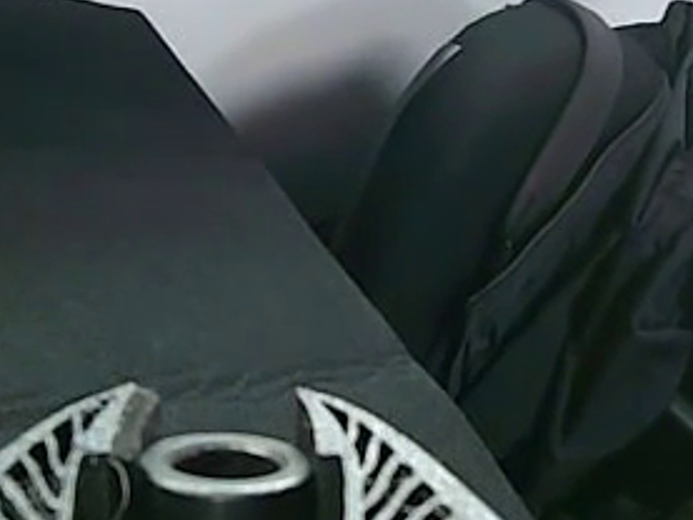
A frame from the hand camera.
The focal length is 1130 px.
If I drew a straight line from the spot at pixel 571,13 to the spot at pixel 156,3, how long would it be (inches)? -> 13.2 in
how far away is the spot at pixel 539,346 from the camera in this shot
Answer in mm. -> 1014 mm
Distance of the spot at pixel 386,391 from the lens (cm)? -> 59.1 cm
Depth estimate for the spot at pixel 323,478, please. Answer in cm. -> 12.2 cm
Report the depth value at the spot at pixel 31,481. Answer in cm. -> 11.1 cm
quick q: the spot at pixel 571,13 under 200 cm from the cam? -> yep
